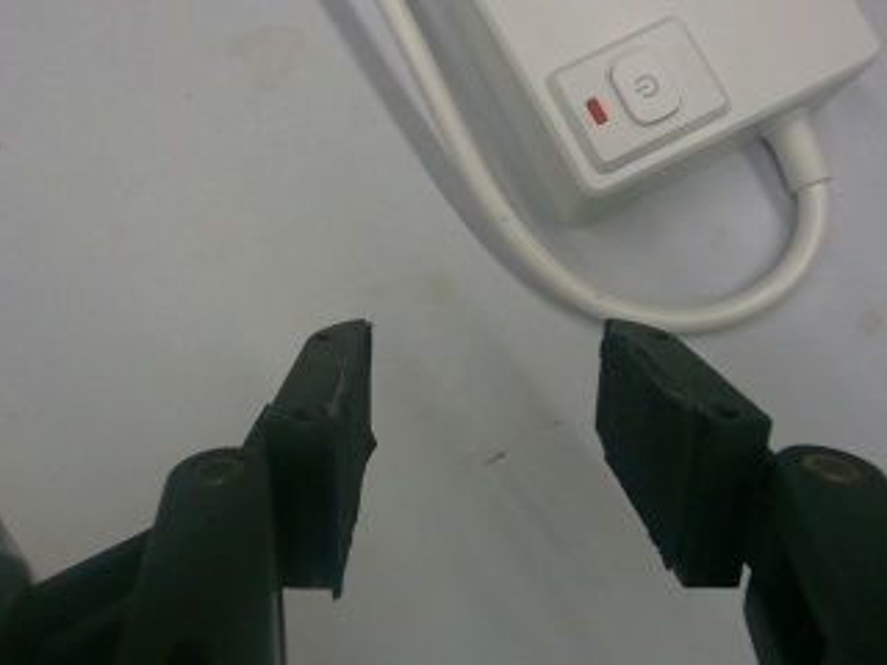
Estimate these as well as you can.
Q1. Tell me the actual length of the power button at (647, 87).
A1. Approximately 2 cm.

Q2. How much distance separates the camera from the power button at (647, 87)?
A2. The depth is 15 cm.

